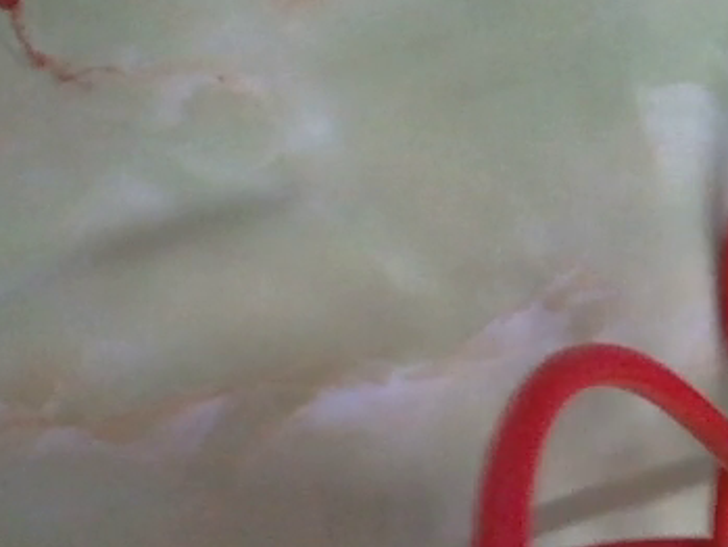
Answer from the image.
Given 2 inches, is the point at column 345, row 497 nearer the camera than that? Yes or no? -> no
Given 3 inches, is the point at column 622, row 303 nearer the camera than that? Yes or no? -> no
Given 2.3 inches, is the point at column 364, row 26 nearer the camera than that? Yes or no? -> no
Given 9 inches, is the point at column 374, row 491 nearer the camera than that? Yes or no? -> yes
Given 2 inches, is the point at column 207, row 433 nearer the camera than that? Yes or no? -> no
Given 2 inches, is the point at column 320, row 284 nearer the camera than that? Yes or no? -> no
